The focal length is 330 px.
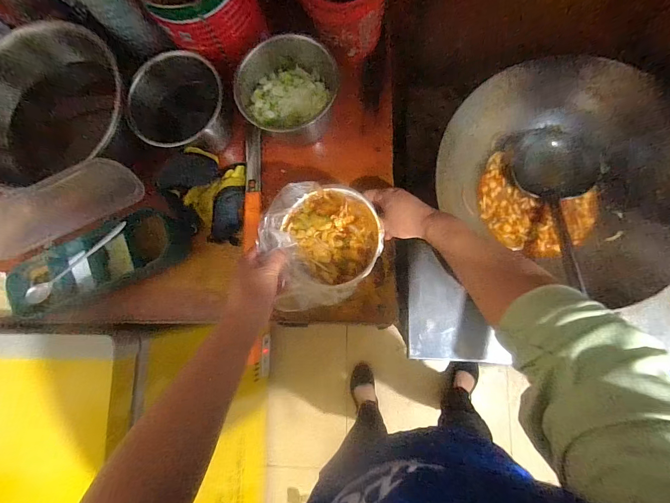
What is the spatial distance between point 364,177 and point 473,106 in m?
0.211

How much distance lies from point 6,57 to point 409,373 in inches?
53.61

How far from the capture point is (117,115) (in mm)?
484

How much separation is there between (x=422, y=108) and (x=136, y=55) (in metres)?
0.501

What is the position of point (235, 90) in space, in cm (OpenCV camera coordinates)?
(-14.8, -24.0, 49.4)

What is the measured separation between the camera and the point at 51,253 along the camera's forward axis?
0.506 m

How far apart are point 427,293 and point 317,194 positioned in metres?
0.305

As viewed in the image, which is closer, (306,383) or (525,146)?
(525,146)

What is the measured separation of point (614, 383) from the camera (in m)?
0.234

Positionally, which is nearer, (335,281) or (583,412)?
(583,412)

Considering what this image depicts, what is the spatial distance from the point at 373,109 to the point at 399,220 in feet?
0.752

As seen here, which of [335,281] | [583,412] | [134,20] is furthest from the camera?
[134,20]

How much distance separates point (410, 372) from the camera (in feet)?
4.241

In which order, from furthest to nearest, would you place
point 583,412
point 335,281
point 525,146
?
point 525,146 > point 335,281 > point 583,412

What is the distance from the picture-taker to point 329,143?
22.28 inches

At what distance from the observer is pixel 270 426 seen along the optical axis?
1.327 metres

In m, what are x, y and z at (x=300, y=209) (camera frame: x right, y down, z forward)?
(-0.046, -0.056, 0.447)

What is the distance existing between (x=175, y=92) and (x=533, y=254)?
0.651 metres

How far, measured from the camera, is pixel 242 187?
548mm

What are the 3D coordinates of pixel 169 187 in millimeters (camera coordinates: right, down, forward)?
(-260, -101, 521)

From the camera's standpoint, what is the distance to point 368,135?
0.560 meters

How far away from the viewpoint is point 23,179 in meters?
0.600

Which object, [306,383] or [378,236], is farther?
[306,383]
